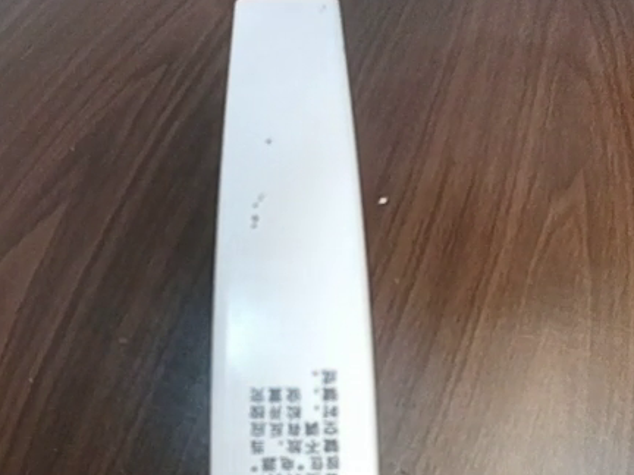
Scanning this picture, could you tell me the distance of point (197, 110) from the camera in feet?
0.651

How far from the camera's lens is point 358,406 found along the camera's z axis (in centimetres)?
7.9

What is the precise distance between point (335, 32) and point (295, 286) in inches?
2.67

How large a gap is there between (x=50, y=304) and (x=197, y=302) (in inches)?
2.17

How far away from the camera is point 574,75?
0.207 metres

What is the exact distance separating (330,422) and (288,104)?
2.64 inches

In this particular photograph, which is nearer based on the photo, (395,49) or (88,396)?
(88,396)

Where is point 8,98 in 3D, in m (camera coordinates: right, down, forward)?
(-0.159, -0.075, 0.216)

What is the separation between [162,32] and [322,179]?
18.1 centimetres

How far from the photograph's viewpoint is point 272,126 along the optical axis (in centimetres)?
10.3

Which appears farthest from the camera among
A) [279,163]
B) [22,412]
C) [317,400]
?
[22,412]

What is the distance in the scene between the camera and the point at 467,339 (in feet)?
0.475

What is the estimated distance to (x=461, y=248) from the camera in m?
0.161

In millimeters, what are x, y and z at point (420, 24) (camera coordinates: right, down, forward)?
(51, -105, 226)

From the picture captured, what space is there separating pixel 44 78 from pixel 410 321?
214 millimetres

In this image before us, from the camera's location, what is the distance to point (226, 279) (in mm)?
88

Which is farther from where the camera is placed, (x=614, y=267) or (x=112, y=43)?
(x=112, y=43)

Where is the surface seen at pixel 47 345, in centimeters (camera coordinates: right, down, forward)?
(-9.1, 3.5, 14.7)

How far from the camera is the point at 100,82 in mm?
214

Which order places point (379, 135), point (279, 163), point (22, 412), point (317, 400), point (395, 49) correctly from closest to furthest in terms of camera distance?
point (317, 400), point (279, 163), point (22, 412), point (379, 135), point (395, 49)

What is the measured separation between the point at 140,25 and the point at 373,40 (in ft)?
0.403

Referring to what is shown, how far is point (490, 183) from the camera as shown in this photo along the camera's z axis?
0.174m

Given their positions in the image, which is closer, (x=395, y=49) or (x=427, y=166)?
(x=427, y=166)
